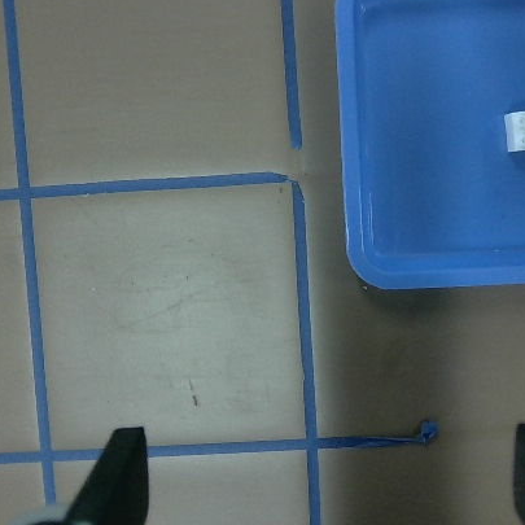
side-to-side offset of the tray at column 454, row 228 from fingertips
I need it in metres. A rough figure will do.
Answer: Right by 0.13 m
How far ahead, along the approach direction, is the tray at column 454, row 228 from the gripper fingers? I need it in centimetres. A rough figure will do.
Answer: 37 cm
